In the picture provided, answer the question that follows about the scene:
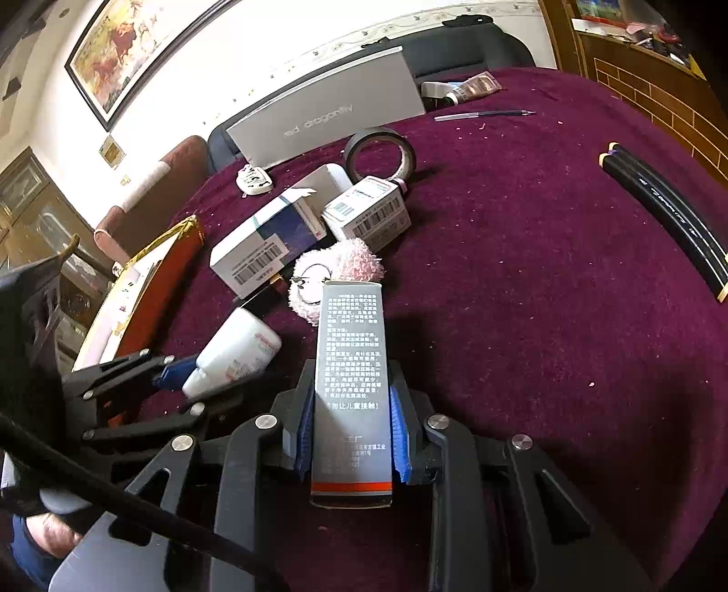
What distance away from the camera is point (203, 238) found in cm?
35.2

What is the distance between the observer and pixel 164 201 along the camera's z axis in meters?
1.249

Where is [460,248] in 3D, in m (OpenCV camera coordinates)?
(0.066, -0.030, 0.157)

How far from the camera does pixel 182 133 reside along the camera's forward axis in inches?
58.11

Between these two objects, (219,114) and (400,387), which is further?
(219,114)

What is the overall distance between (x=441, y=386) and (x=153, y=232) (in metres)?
1.579

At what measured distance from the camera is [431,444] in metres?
0.072

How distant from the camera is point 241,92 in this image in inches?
50.35

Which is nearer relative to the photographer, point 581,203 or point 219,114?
point 581,203

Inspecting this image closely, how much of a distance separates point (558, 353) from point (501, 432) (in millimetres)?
44

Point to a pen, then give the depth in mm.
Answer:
(484, 114), 249 mm

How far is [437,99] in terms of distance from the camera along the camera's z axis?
11.70 inches

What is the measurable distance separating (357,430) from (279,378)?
0.234 feet

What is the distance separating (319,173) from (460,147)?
5.59 inches

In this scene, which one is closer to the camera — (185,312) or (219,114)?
(185,312)

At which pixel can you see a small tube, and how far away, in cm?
(473, 89), 28.2 cm

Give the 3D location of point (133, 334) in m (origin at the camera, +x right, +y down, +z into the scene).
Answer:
(-0.223, 0.036, 0.224)

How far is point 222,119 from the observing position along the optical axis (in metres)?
1.424

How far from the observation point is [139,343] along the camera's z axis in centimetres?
23.0
